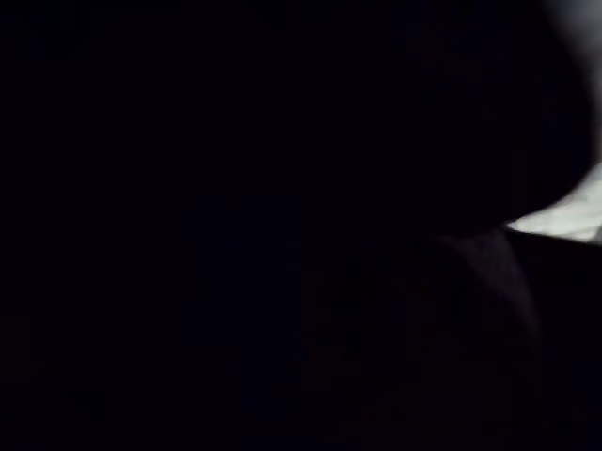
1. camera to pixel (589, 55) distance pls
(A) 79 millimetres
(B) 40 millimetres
B
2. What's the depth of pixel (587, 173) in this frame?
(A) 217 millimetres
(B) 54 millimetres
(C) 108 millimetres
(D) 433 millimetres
B
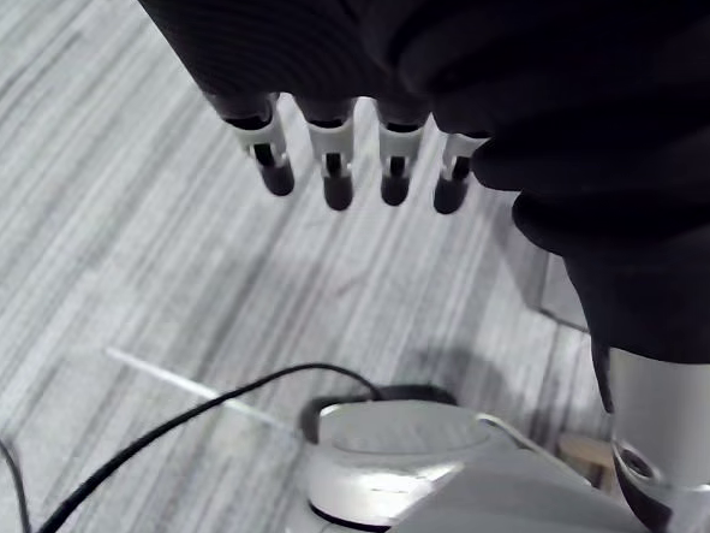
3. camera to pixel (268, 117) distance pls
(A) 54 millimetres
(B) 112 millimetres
B
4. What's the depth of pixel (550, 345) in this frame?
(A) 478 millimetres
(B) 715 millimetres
A
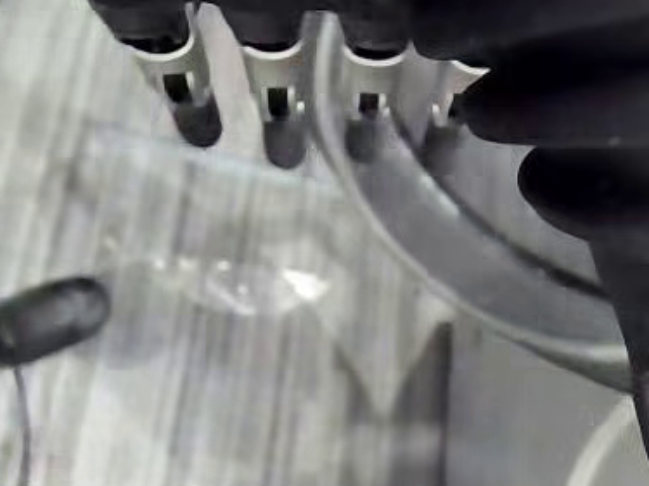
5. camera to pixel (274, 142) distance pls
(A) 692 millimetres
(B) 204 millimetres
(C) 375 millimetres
B
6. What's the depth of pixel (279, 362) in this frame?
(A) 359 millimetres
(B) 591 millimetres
B
